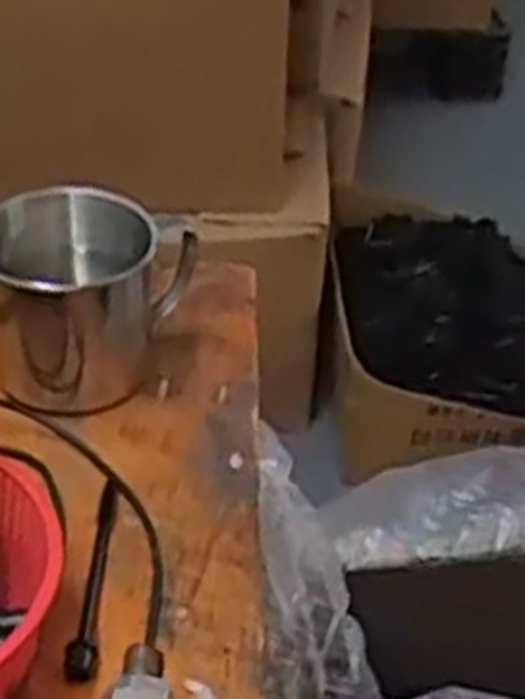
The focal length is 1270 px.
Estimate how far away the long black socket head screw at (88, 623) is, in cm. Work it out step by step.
Opposite edges: (105, 482), (79, 685)
Real size: about 7.4 cm
Apparent size = sqrt((105 - 79)^2 + (685 - 482)^2) = 205 px
Depth = focal length * real size / apparent size = 1270 * 7.4 / 205 = 45.8 cm
